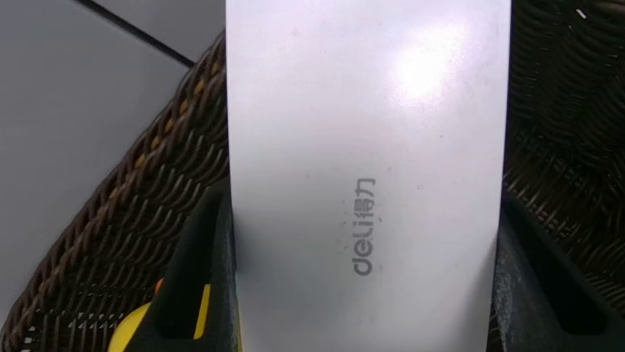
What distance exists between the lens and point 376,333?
12.1cm

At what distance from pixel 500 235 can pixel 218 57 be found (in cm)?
13.5

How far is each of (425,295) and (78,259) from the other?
16.8 centimetres

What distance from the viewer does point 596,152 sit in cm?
20.5

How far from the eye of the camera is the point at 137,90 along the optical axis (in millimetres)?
194

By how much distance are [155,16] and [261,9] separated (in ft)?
0.272

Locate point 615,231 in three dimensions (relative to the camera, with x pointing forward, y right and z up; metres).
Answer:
(0.195, 0.130, -0.024)

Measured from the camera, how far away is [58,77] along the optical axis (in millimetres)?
171

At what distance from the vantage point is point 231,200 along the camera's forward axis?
0.121 m

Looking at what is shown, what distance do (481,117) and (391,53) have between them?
1.02 inches

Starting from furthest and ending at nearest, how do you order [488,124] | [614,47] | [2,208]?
[2,208] → [614,47] → [488,124]

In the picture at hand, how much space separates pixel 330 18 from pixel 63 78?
11.2 cm

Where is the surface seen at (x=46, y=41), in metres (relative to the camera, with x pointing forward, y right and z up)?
(0.160, -0.088, 0.044)

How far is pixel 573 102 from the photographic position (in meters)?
0.196

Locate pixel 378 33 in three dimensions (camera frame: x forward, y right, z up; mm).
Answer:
(109, 15, 32)

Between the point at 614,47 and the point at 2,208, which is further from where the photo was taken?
the point at 2,208

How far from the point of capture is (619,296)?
16.2 cm

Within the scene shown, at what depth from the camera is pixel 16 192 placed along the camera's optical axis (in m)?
0.192

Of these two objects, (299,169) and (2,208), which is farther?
(2,208)

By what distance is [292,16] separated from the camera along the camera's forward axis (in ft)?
0.361

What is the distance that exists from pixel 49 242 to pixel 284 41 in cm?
16.9

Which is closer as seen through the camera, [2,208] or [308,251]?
[308,251]

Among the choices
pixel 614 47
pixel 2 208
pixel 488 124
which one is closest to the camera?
pixel 488 124
